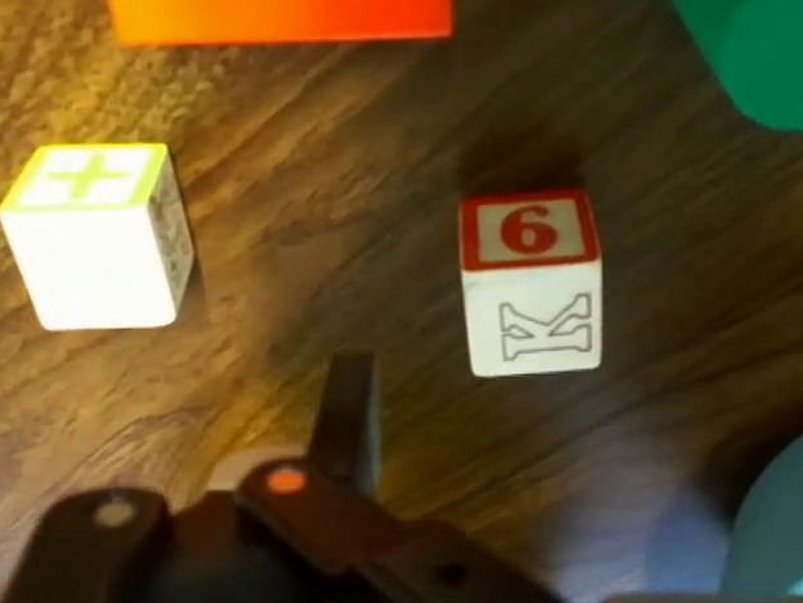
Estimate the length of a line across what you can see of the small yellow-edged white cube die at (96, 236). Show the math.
Real size ≈ 4.0 cm
Opposite edges: (93, 144), (100, 328)
Apparent size = √((100 − 93)² + (328 − 144)²) = 184 px
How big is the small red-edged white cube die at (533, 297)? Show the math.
Real size ≈ 4.0 cm
Opposite edges: (524, 195), (540, 372)
Apparent size = √((540 − 524)² + (372 − 195)²) = 178 px
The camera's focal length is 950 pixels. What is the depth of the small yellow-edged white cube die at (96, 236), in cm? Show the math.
Depth = focal length × real size ÷ apparent size = 950 × 4.0 ÷ 184 = 20.7 cm
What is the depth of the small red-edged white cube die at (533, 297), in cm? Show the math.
Depth = focal length × real size ÷ apparent size = 950 × 4.0 ÷ 178 = 21.3 cm
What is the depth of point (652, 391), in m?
0.263
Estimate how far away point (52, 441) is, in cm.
26.9
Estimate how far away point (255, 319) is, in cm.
24.4
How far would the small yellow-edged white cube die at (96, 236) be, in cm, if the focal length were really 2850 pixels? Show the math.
Depth = focal length × real size ÷ apparent size = 2850 × 4.0 ÷ 184 = 62.0 cm
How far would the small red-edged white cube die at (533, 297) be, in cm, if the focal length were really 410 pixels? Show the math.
Depth = focal length × real size ÷ apparent size = 410 × 4.0 ÷ 178 = 9.2 cm
